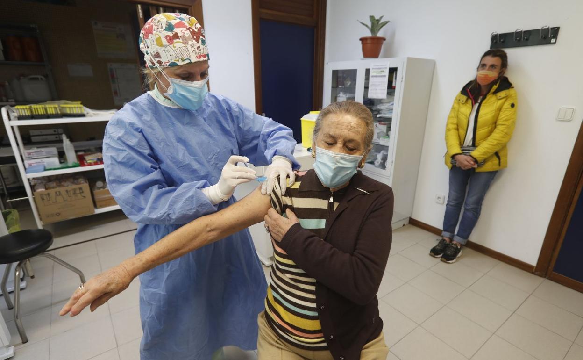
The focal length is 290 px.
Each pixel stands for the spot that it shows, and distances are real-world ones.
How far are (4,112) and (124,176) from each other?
2308 mm

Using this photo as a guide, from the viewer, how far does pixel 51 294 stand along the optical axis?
202 centimetres

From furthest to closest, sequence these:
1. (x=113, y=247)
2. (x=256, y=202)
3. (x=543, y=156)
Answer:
1. (x=113, y=247)
2. (x=543, y=156)
3. (x=256, y=202)

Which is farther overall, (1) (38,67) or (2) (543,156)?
(1) (38,67)

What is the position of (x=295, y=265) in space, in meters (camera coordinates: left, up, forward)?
(-0.01, -0.25, 0.88)

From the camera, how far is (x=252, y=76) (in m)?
3.00

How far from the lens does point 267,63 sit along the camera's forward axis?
3.14m

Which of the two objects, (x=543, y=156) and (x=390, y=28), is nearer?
(x=543, y=156)

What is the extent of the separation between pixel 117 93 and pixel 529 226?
4786mm

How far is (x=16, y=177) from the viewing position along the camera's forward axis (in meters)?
3.65

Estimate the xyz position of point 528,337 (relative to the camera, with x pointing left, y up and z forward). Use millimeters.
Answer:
(-1356, -901, 1681)

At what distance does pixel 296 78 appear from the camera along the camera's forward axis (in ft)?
11.2

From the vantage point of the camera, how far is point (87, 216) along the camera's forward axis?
10.2 ft

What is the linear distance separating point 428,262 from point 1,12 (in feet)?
16.6

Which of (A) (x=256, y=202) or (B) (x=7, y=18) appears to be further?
(B) (x=7, y=18)

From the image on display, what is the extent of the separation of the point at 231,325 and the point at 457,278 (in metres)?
1.76

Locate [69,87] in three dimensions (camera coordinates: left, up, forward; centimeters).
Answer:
(282, 117, 373)

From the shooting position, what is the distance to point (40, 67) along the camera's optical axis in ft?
11.6

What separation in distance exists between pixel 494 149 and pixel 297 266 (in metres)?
1.94

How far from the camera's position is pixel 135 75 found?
4.06m

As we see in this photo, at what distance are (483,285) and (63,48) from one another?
16.5 ft

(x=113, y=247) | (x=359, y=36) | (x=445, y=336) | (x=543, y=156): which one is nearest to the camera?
(x=445, y=336)

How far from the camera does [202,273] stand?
1.09m
